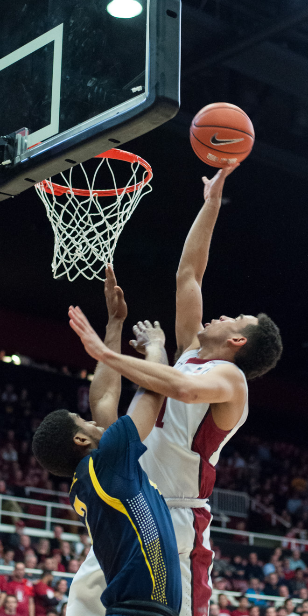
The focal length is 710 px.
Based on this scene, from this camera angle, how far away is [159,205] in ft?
35.1

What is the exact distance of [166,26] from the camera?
2.79 m

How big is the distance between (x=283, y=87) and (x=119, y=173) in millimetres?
2352

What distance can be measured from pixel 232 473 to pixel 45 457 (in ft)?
43.7

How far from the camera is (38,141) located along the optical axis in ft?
10.5

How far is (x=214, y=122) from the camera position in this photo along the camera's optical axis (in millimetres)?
3830

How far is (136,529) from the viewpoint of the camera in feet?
8.23

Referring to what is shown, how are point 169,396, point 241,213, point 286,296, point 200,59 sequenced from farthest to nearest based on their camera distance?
point 286,296, point 241,213, point 200,59, point 169,396

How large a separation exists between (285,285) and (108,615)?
1105 centimetres

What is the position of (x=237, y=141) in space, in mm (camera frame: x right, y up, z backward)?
(445, 885, -3785)

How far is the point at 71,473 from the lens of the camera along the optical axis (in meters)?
2.78

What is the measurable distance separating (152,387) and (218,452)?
0.68m

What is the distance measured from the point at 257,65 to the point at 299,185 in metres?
2.21

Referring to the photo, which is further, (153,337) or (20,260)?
(20,260)

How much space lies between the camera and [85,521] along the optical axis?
2.71 metres

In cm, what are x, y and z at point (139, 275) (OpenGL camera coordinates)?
(-26, 59, -1276)

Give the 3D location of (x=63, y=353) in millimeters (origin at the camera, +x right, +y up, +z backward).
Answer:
(-1904, -959, -15008)

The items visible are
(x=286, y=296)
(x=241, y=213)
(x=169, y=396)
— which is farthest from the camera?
(x=286, y=296)

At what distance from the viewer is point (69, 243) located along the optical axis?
170 inches

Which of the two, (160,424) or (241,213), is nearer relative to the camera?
(160,424)

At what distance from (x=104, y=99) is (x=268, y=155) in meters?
7.07

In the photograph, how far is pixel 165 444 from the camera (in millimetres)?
3154

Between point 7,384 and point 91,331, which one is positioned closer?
point 91,331
